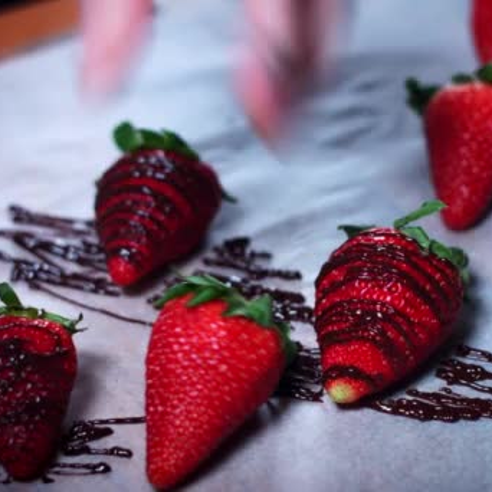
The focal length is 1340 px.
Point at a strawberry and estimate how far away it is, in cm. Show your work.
Position in the image: (384, 305)
Opposite edges: (334, 400), (439, 202)
Apparent size = √((439 - 334)² + (400 - 202)²) = 224 px
Physical size ≈ 5.3 cm
Depth = focal length · physical size / apparent size = 1340 · 5.3 / 224 = 31.7 cm
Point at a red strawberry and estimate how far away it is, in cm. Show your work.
Position in the image: (206, 371)
Opposite edges: (160, 486), (238, 292)
Apparent size = √((238 - 160)² + (486 - 292)²) = 209 px
Physical size ≈ 4.7 cm
Depth = focal length · physical size / apparent size = 1340 · 4.7 / 209 = 30.1 cm
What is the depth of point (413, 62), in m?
0.449
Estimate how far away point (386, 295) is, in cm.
31.1
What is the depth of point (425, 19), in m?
0.470
